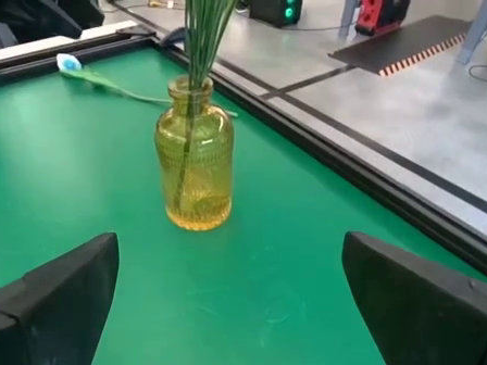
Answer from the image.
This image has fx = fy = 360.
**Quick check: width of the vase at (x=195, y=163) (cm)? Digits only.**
5.7

